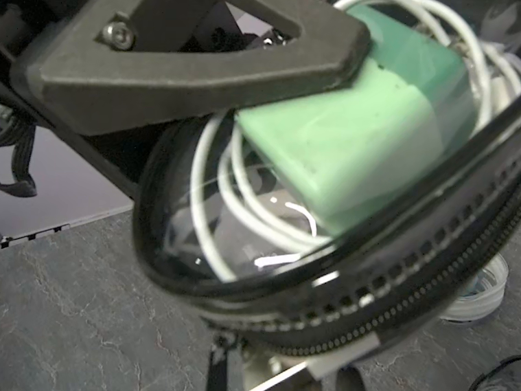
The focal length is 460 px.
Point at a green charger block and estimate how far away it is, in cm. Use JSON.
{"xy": [349, 144], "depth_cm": 9.2}
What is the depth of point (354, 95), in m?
0.099
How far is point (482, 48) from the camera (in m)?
0.098
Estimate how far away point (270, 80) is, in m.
0.103
